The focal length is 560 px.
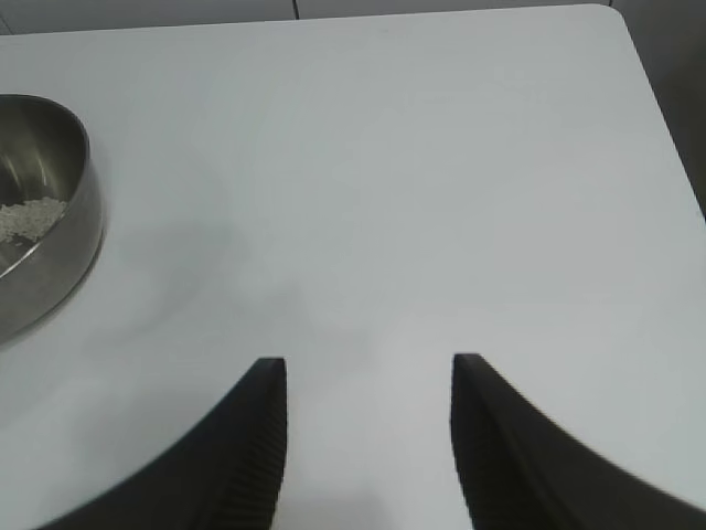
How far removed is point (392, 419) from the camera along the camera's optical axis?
31.0 cm

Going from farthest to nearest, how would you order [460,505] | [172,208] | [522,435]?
[172,208]
[460,505]
[522,435]

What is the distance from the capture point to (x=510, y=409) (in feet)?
0.305

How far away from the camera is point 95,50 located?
0.538m

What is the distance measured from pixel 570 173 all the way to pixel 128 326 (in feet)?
1.045

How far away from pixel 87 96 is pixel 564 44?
1.371 ft

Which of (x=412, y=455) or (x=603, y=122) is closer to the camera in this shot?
(x=412, y=455)

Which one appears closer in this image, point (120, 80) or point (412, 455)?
point (412, 455)

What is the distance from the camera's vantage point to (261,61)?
51.4 cm

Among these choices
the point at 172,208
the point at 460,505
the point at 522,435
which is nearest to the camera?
the point at 522,435

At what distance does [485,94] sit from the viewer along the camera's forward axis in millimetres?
469

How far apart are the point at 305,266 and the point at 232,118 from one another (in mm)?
167

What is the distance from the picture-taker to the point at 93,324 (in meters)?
0.358

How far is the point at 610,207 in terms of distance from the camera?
0.390 m

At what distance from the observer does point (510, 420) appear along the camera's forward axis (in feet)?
0.293

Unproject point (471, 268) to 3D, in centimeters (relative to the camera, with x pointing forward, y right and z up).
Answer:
(36.6, 7.4, -1.0)

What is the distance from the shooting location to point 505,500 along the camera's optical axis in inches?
3.32

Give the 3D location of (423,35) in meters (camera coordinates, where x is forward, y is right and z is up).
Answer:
(0.523, 0.061, 0.199)

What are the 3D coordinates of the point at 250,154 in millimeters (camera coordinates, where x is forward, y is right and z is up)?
(442, -82, 77)

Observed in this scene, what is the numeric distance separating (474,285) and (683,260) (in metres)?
0.132

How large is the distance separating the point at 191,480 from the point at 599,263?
1.110 feet

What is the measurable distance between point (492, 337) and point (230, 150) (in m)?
0.248
